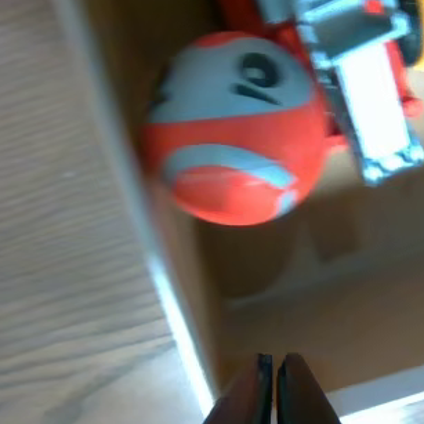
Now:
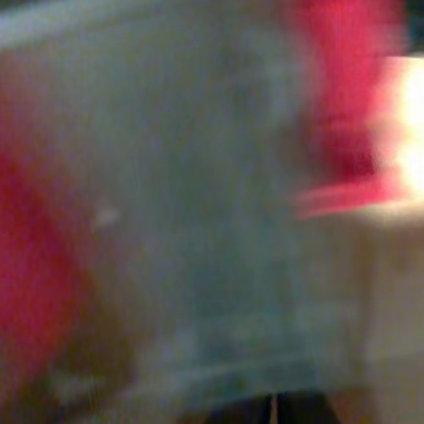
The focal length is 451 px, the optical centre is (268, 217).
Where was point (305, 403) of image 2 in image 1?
on the gripper
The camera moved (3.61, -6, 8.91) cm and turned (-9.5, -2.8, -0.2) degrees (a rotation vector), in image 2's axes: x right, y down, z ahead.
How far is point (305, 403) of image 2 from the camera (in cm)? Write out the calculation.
In image 1: it moves with the camera, so can't triangulate
Depth ~ 7.0 cm
